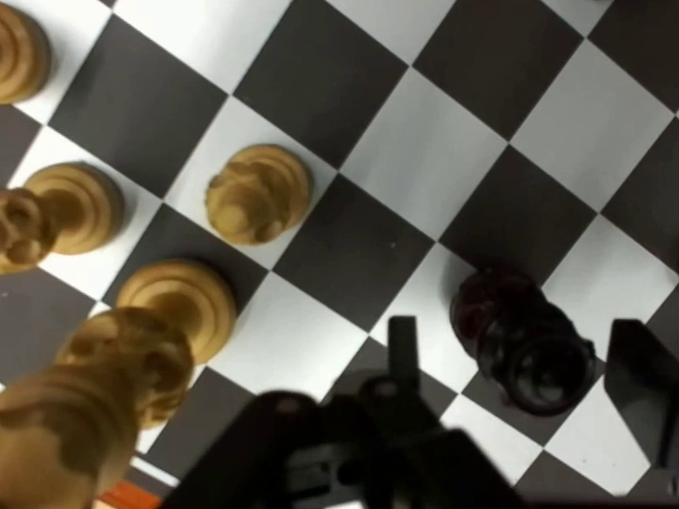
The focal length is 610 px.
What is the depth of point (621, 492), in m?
0.24
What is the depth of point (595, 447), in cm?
23.1
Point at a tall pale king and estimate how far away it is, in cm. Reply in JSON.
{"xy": [40, 439], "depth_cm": 9.9}
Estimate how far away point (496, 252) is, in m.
0.21
